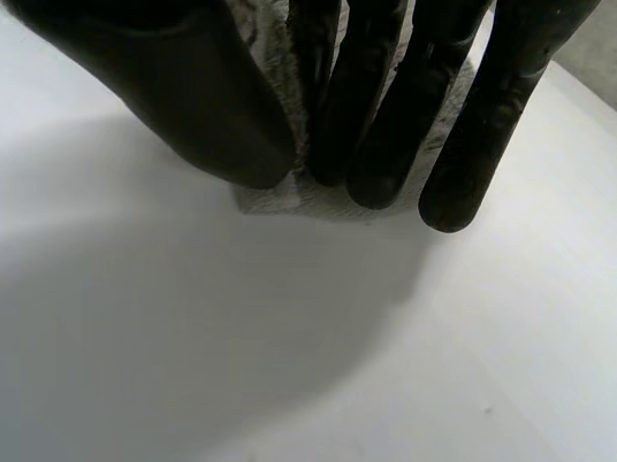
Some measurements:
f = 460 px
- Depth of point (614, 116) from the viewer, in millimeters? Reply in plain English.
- From the lens, point (614, 116) is about 504 millimeters away.
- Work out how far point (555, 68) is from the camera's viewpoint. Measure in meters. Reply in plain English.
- The distance from the camera to point (555, 68) is 0.540 meters.
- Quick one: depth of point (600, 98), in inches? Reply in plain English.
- Measured from the camera, point (600, 98) is 21.1 inches away.
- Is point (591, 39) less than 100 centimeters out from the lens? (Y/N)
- Y
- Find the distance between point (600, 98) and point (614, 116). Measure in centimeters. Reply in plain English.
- Point (600, 98) and point (614, 116) sit about 4.5 centimeters from each other.
